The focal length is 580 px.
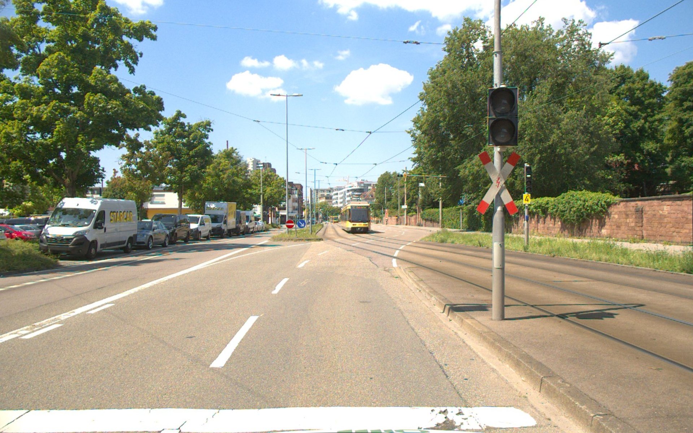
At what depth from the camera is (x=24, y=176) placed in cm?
2922

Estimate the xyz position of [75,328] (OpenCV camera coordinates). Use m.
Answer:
(-3.84, 1.54, 8.11)

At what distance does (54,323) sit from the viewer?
8.48 metres

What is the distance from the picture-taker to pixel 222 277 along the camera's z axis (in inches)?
596

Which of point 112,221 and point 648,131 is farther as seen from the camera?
point 648,131

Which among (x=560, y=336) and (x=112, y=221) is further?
(x=112, y=221)

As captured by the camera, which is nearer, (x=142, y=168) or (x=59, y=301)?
(x=59, y=301)

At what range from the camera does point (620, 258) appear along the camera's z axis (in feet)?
55.1

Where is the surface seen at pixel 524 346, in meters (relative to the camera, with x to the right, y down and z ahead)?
(1.83, 1.35, 6.18)

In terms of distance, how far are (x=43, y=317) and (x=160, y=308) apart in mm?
1776

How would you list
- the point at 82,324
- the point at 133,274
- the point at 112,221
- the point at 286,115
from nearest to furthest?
1. the point at 82,324
2. the point at 133,274
3. the point at 112,221
4. the point at 286,115

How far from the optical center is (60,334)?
7.71 meters

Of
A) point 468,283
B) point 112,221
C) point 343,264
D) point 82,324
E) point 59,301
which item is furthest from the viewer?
point 112,221

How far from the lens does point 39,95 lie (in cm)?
2811

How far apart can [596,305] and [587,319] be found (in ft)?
4.44

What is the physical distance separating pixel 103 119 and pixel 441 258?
16.9 meters

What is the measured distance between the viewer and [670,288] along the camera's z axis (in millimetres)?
11421

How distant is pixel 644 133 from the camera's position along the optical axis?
7243 cm

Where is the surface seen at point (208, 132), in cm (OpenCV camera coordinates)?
(-1228, -655, 4996)

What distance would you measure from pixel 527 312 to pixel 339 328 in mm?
2848

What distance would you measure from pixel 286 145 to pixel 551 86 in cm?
2191

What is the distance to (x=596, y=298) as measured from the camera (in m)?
10.00

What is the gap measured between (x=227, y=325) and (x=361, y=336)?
204cm
